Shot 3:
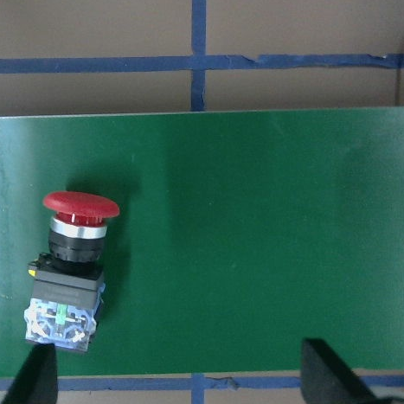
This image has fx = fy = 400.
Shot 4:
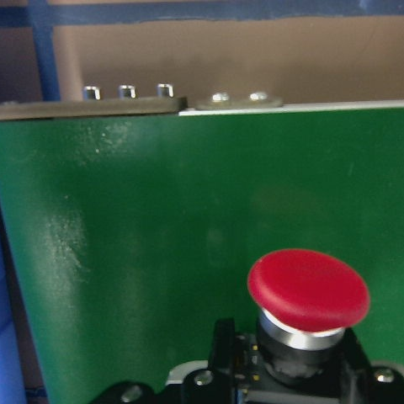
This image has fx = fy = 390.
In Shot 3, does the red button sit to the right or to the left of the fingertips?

left

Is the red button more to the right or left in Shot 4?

right

